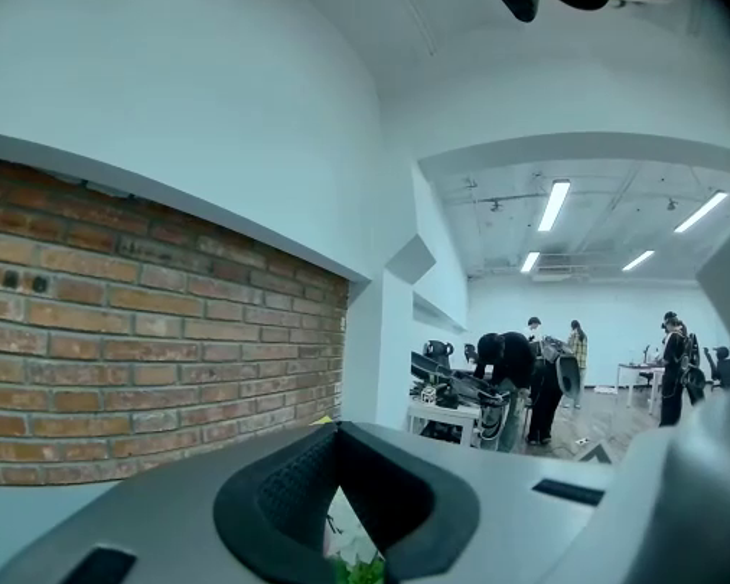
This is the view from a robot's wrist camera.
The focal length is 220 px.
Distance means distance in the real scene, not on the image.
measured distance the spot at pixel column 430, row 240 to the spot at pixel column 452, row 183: 197.3 centimetres
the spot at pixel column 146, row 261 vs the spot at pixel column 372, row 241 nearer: the spot at pixel column 146, row 261
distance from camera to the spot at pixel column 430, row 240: 116.3 centimetres
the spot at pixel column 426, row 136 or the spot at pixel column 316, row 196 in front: the spot at pixel column 316, row 196
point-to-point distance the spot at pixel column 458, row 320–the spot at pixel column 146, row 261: 382.1 centimetres
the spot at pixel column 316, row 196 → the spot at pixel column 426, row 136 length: 90.6 centimetres
